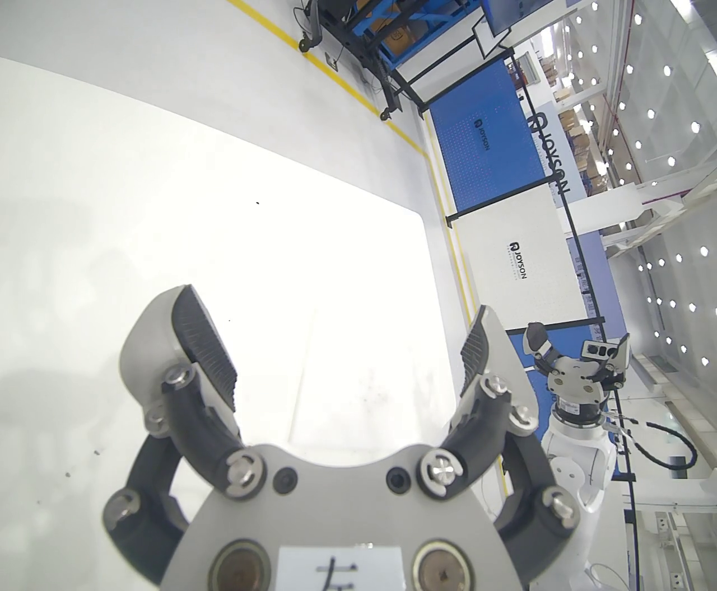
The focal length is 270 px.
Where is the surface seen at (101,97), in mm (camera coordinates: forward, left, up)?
(239, 244, 196)

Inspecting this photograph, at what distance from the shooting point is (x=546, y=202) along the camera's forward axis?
8.152ft

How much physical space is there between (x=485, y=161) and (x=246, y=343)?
3.304 m

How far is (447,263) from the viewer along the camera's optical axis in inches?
112.87

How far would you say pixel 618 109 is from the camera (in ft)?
11.430

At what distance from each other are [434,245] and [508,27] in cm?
183.3

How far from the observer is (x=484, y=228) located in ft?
9.424

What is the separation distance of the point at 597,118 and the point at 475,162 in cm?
274.9

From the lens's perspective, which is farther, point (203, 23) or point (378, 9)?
point (378, 9)

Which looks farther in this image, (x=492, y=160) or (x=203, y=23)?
(x=492, y=160)

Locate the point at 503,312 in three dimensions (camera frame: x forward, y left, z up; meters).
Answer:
(2.816, -1.646, -0.173)

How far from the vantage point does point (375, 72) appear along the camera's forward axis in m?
2.159

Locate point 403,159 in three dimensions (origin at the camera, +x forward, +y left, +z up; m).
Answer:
(2.551, -0.528, 1.310)

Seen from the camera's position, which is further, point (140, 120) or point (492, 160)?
point (492, 160)

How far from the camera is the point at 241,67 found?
130.0 centimetres

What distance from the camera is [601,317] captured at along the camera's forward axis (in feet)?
7.465

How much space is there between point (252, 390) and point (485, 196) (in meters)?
3.212

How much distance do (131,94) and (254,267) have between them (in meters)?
1.101

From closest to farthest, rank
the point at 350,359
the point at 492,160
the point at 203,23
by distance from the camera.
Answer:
the point at 350,359 < the point at 203,23 < the point at 492,160

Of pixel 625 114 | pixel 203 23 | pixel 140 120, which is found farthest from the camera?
pixel 625 114

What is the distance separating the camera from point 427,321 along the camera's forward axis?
2.334 feet

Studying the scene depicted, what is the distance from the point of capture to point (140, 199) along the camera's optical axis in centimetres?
25.7
